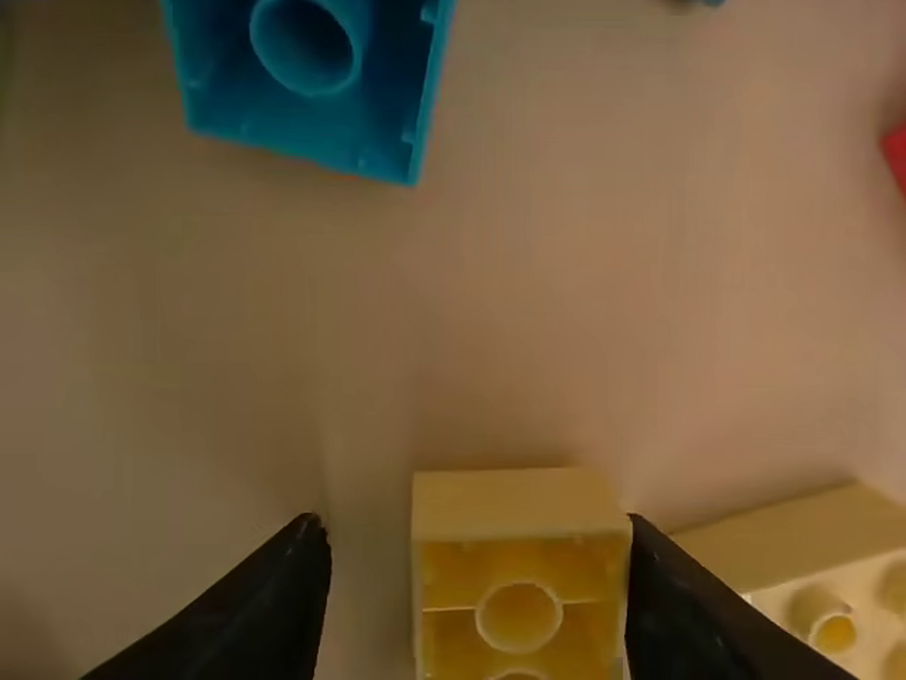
in-plane offset from the gripper axis to the small yellow block located at (515, 505):
Right 0.3 inches, then up 0.4 inches
in-plane offset from the gripper axis to the blue block located at (317, 94):
Left 0.7 inches, then up 2.8 inches
the paler yellow block located at (800, 540) left-right offset from the fingertips:
Right 2.4 inches
fingertip plane to the blue block located at (317, 94):
0.2 inches
the small yellow block located at (515, 505) camera range:
3.5 inches
